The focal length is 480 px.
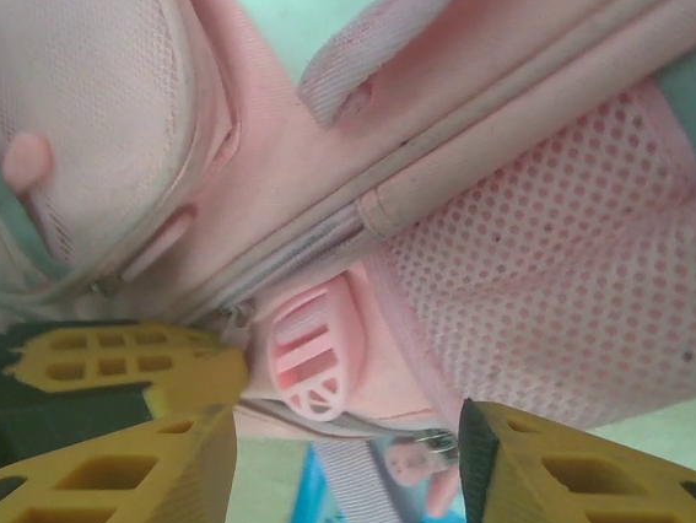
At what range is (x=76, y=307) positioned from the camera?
18.0 centimetres

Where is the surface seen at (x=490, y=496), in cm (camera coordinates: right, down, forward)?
(2.3, 3.9, 7.9)

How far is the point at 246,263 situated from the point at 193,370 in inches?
1.31

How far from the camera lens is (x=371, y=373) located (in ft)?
0.44

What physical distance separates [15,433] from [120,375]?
0.03 meters

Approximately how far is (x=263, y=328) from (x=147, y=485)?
0.280 feet

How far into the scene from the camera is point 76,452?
0.236 feet

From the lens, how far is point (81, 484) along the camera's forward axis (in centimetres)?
6.9

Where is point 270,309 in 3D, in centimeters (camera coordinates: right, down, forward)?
(-2.3, 1.5, 14.6)

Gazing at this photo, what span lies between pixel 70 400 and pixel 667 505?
12.2cm

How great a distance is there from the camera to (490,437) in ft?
0.26

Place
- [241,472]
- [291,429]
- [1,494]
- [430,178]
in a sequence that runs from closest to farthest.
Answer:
[1,494]
[430,178]
[291,429]
[241,472]

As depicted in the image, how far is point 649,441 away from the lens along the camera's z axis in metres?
0.13

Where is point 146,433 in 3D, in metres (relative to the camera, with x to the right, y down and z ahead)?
(-0.032, 0.028, 0.077)

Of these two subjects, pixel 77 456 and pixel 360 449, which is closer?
pixel 77 456

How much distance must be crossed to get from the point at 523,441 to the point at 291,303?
0.264 feet

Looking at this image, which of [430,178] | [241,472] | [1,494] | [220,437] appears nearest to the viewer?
[1,494]

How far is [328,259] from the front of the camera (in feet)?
0.42

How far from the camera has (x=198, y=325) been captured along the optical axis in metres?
0.16

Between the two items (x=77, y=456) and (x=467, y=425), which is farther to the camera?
(x=467, y=425)

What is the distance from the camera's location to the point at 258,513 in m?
0.21

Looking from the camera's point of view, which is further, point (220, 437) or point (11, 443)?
point (11, 443)

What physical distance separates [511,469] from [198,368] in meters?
0.09
